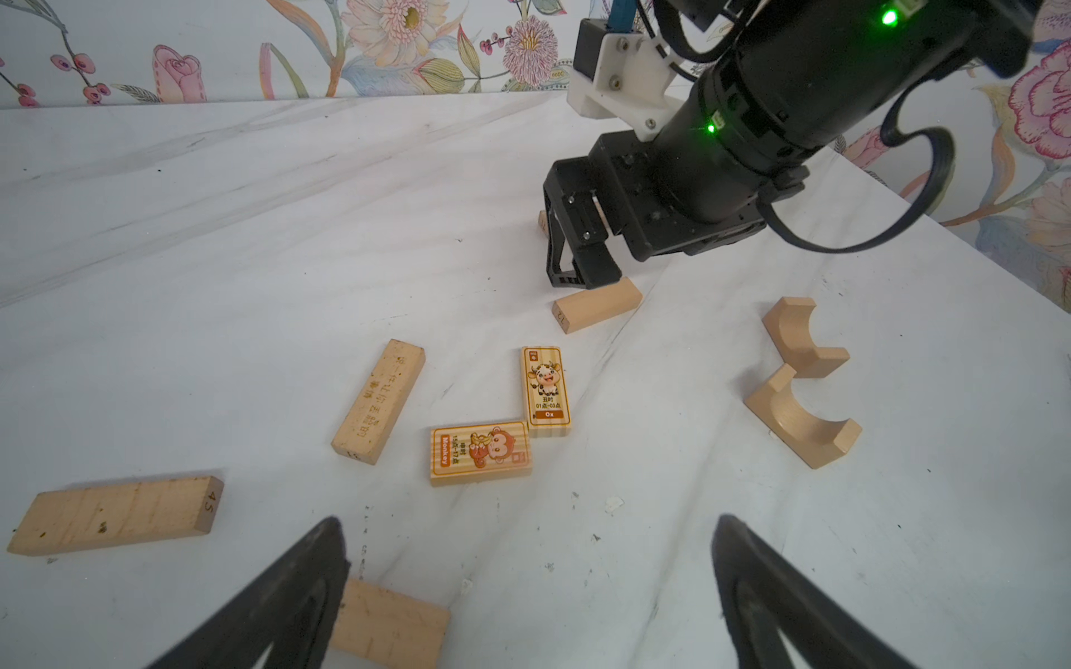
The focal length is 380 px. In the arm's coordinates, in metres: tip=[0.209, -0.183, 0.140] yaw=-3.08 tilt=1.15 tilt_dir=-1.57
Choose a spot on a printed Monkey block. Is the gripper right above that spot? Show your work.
Printed Monkey block: at (474, 451)
Where the gripper would land: (492, 600)
Error right in the picture ≈ -0.016 m
Error up in the picture ≈ 0.068 m
Picture right, in the arm's axes = (cos(yaw), sin(yaw)) = (cos(-3.08), sin(-3.08)) = (-0.998, -0.062)
Picture up, in the arm's axes = (-sin(yaw), cos(yaw)) = (0.062, -0.998)
Move = error right × picture right + error up × picture up = -0.016 × (-0.998, -0.062) + 0.068 × (0.062, -0.998) = (0.020, -0.067) m
New position = tip + move = (0.209, -0.183) + (0.020, -0.067) = (0.229, -0.250) m
Distance to move = √(0.020² + (-0.067)²) = 0.070 m
Lined up (within 0.02 m)? 0.070 ≥ 0.02, so no
